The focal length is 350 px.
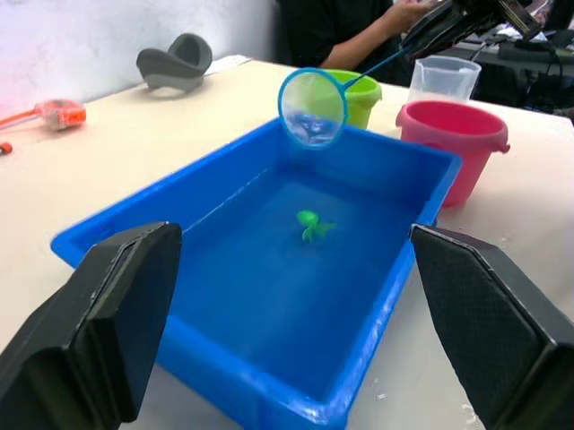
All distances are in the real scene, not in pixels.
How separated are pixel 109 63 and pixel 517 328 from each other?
80.8 cm

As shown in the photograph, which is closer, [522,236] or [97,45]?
[522,236]

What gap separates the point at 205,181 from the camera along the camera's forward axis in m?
0.33

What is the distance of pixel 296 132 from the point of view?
36.6cm

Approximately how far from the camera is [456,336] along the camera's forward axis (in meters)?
0.08

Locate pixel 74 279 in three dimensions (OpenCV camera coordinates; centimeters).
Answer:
(-3.8, 1.2, 6.4)

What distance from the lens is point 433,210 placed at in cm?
26.2

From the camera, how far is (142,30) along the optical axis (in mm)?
740

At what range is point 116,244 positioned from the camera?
75mm

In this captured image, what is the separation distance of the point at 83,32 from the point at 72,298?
29.47 inches

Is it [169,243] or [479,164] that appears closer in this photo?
[169,243]

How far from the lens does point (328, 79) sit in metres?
0.33

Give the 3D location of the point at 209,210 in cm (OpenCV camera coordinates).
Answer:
(-7.1, -0.3, 34.4)

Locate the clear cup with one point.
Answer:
[442, 80]

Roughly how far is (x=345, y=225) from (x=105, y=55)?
61.4 cm

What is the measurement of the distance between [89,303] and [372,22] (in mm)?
1235

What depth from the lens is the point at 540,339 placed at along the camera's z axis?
57 mm

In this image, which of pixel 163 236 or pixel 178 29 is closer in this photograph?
pixel 163 236
